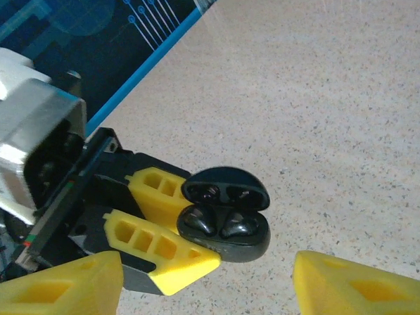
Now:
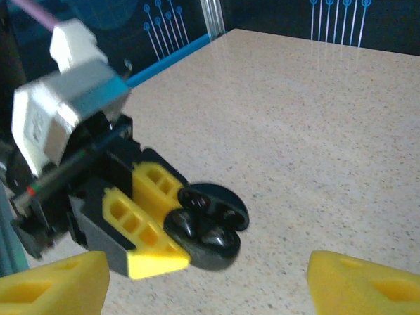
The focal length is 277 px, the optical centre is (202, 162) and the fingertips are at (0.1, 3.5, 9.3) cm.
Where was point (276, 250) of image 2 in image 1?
[319, 229]
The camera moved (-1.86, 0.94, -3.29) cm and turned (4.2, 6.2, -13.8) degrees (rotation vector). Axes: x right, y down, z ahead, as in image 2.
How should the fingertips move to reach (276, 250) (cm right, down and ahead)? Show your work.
Match in image 1: (319, 229)
Lens distortion: small
With the camera's turn undone = (319, 229) rotated by (-4.2, -6.2, 13.8) degrees = (266, 270)
Disparity in y = 270 - 250 = 20 px
Pixels from centre = 270 - 162 = 108 px
Depth = (focal length · move down - pixels from centre · move ahead) / disparity = (277 · 0.94 - 108 · (-3.29)) / 20 = (260.38 - (-355.32)) / 20 = 615.7 / 20 = 30.8 cm
Right of the camera = (x - centre x) · depth / focal length = (276 - 202) · 30.8 / 277 = 8.2 cm
Down from the camera = (y - centre y) · depth / focal length = (250 - 162) · 30.8 / 277 = 9.8 cm
Offset = (right, down, depth) - fingertips = (8.2, 9.8, 30.8) - (0.1, 3.5, 9.3) = (8.1, 6.3, 21.5) cm
Between the fingers? no
